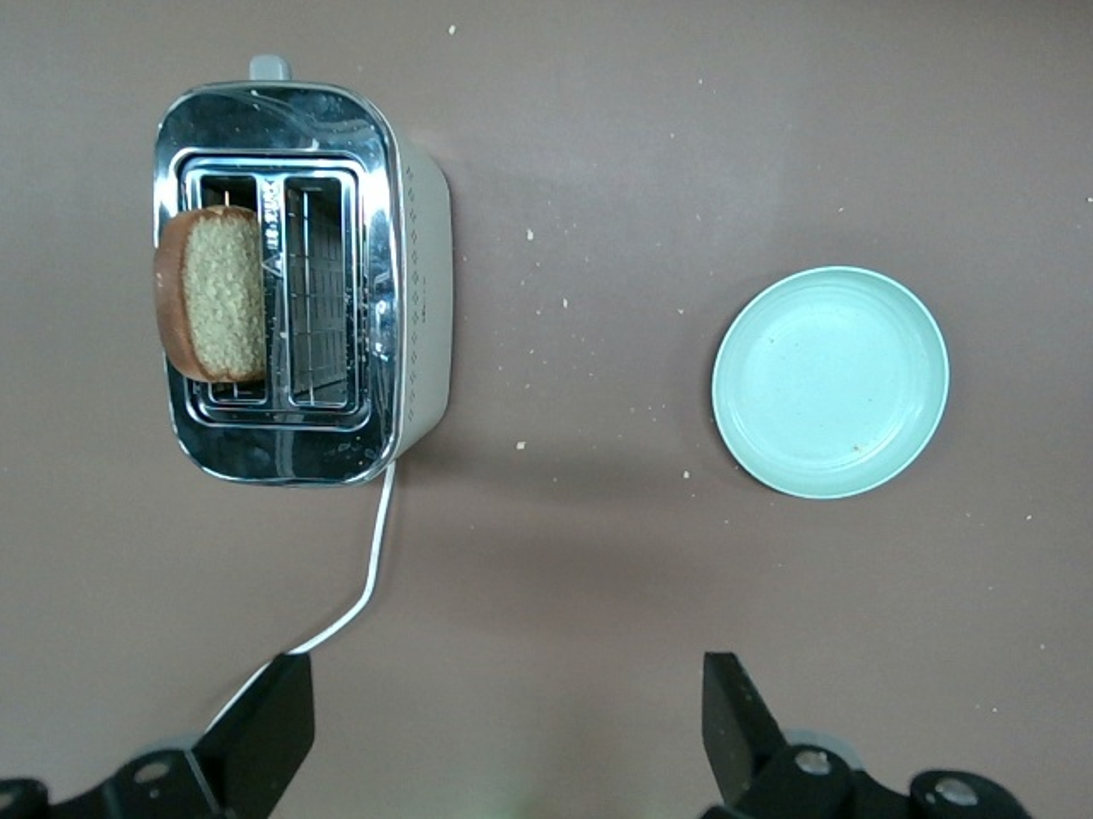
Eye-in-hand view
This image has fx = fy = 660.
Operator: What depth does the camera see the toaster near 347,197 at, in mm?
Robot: Around 390 millimetres.
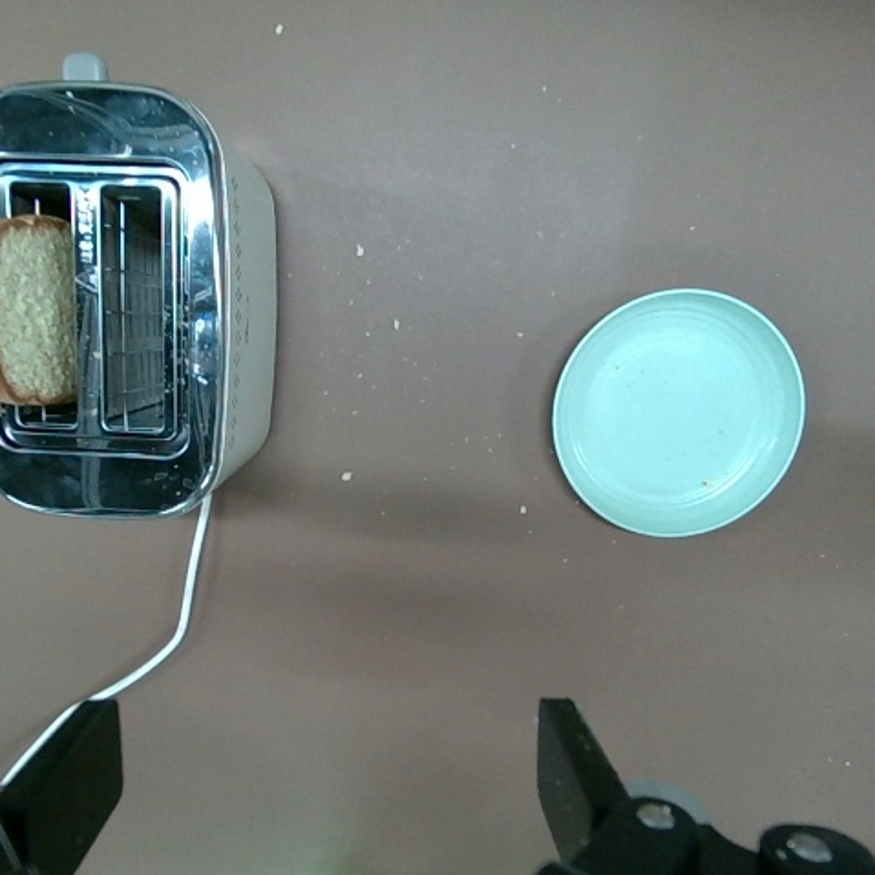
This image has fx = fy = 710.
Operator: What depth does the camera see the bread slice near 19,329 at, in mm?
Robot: Around 379 millimetres.
